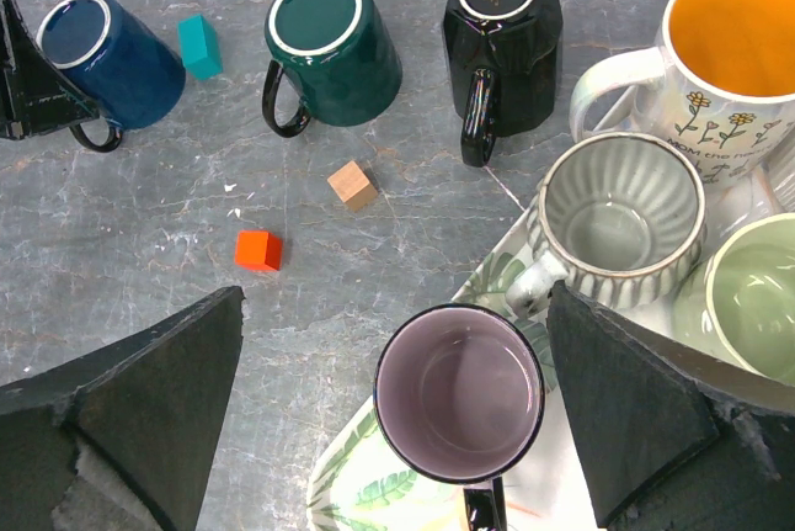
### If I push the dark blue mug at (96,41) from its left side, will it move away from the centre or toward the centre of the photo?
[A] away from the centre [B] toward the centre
[B]

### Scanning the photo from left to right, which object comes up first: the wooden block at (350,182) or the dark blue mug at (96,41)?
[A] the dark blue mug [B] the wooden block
[A]

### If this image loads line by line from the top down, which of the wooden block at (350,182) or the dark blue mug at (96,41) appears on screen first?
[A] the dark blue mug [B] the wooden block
[A]

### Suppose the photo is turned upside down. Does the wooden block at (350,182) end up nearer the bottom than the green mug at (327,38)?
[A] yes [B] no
[B]

